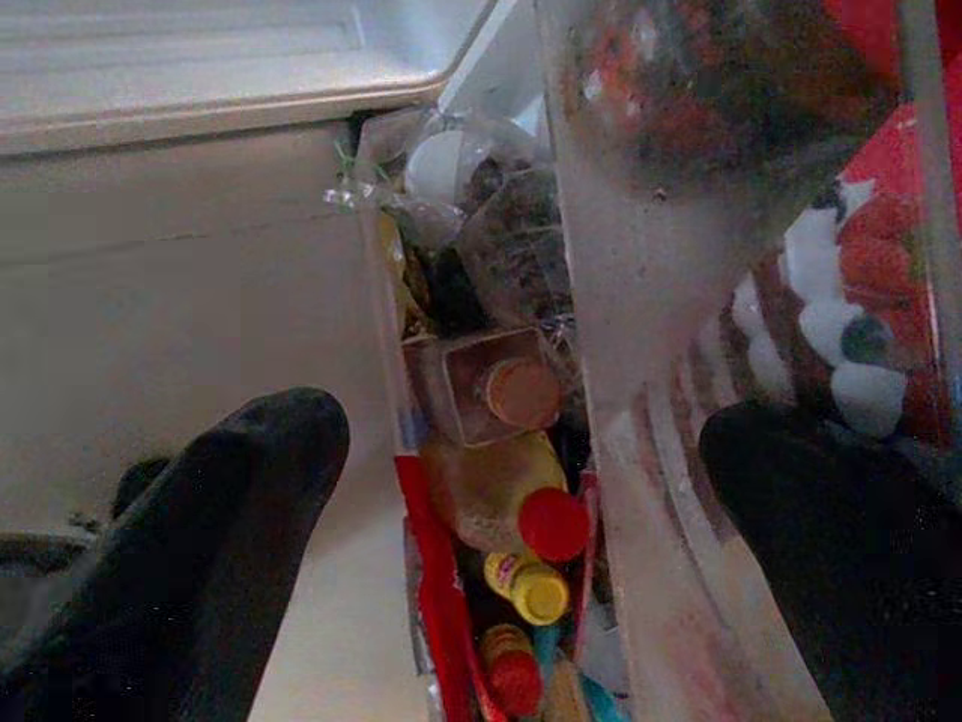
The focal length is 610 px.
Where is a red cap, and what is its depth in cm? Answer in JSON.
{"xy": [513, 676], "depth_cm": 35.4}
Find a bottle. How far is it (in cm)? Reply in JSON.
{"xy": [516, 575], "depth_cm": 36.1}
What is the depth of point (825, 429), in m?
0.077
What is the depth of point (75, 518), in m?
0.538
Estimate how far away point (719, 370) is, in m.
0.113
